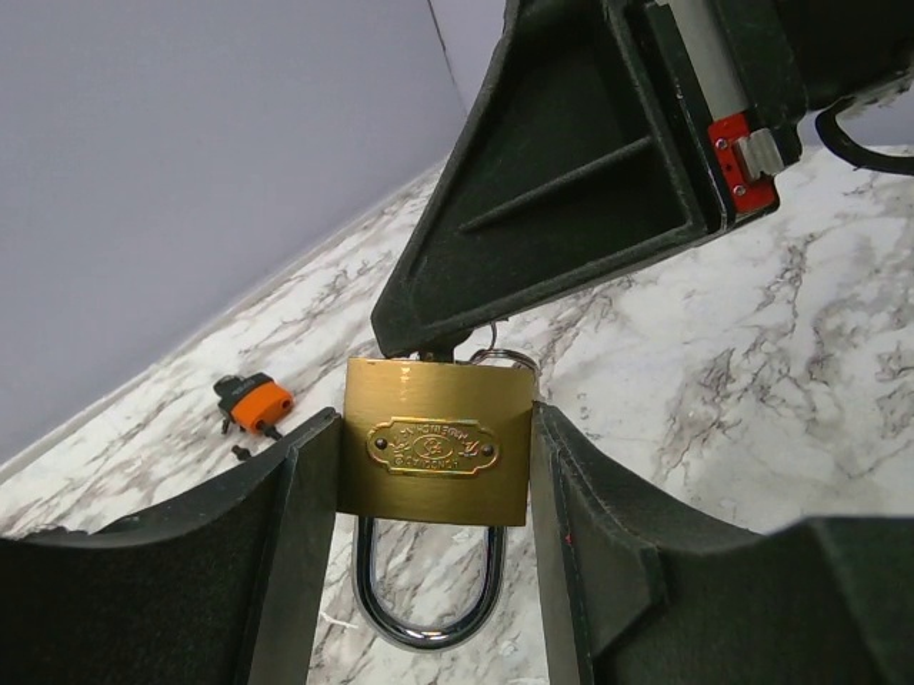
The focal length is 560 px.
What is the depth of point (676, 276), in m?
0.438
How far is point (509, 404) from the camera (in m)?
0.139
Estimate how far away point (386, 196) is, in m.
0.788
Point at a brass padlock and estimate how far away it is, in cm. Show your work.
Pixel: (436, 434)
Edge pixels: (430, 521), (441, 363)
Apparent size = sqrt((441 - 430)**2 + (521 - 363)**2) = 158 px
True size ~ 3.8 cm
Depth = focal length * true size / apparent size = 560 * 3.8 / 158 = 13.5 cm
